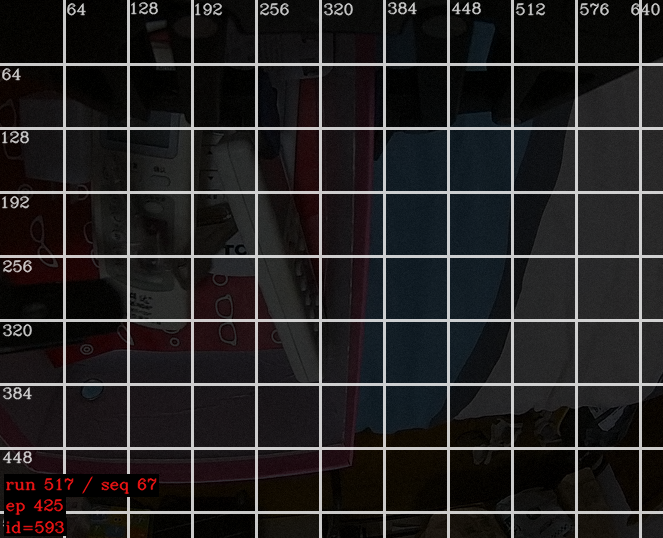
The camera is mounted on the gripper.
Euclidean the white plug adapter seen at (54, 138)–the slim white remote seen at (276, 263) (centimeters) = 12
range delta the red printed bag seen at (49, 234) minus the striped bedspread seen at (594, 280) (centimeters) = -11
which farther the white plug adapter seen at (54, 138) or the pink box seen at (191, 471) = pink box
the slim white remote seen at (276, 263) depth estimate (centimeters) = 16
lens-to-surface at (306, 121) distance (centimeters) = 19
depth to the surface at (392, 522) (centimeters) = 138
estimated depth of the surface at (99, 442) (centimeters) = 22
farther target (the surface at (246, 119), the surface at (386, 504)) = surface at (386, 504)
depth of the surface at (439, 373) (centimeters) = 34
